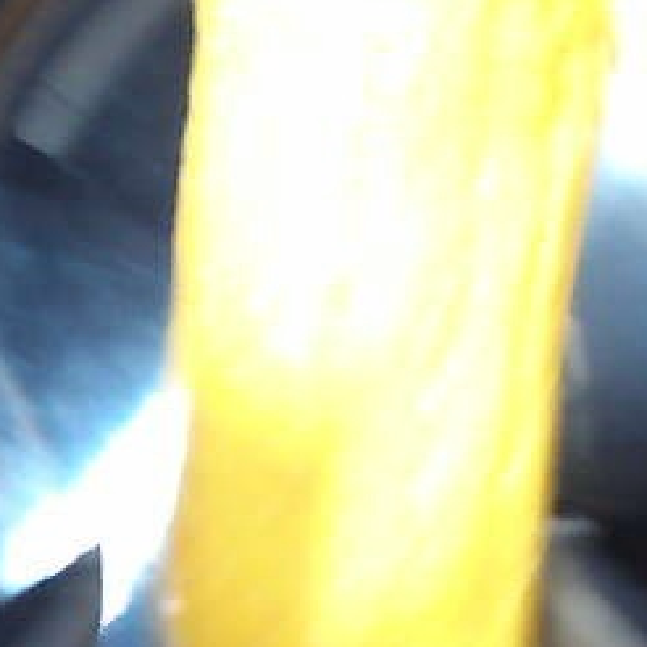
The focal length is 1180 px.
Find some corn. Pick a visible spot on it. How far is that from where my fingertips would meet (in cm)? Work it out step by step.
Where the fingertips would meet: pixel (351, 607), depth: about 12.3 cm
Corn: pixel (387, 259), depth: about 10.8 cm
Forward = object depth - fingertip depth = 10.8 - 12.3 = -1.5 cm
Right of the fingertips: about 0.3 cm
Down from the fingertips: about -3.5 cm
Straight-line distance = sqrt(forward^2 + right^2 + down^2) = sqrt((-1.5)^2 + 0.3^2 + (-3.5)^2) = 3.8 cm
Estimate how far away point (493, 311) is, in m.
0.107
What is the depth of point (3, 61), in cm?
17.0
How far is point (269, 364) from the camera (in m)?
0.109
